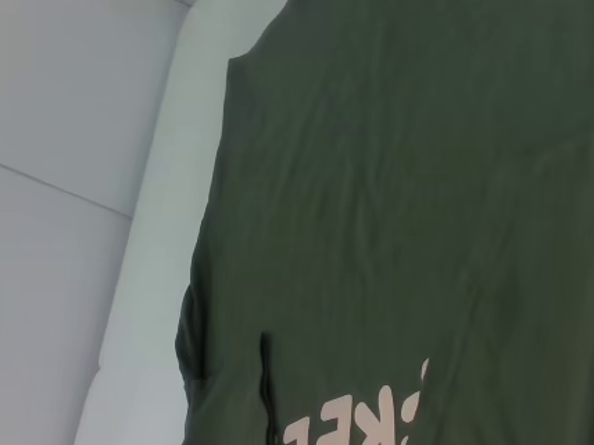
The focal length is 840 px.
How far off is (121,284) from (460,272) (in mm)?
677

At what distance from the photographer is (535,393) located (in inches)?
13.74

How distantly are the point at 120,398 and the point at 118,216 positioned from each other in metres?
0.323

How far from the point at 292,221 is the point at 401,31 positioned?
0.159m

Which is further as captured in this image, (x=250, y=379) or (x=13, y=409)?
(x=13, y=409)

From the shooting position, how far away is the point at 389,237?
1.635 feet

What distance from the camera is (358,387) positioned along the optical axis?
0.468 m

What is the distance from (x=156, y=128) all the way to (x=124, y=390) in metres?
0.457

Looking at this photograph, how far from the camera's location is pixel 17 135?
1085mm

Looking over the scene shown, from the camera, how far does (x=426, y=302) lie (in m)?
0.441

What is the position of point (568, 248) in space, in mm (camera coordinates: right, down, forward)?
(114, 11, 363)

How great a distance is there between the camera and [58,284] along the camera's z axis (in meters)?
1.039

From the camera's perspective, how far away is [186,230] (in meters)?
0.876

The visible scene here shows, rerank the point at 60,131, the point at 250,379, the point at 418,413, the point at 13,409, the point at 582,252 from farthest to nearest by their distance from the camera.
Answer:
1. the point at 60,131
2. the point at 13,409
3. the point at 250,379
4. the point at 418,413
5. the point at 582,252

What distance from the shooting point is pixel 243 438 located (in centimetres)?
56.8

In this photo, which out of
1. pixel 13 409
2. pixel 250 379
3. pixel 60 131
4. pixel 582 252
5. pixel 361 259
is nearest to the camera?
pixel 582 252

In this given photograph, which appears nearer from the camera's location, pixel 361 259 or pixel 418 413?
pixel 418 413

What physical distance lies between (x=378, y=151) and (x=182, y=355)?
10.09 inches

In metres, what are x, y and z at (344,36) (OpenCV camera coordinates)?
(0.038, -0.150, 0.681)

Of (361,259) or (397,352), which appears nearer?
(397,352)

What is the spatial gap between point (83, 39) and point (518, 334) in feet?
3.169

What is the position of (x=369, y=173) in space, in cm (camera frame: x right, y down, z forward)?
(4.7, -3.2, 55.1)

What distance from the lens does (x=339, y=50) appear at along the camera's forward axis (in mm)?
679
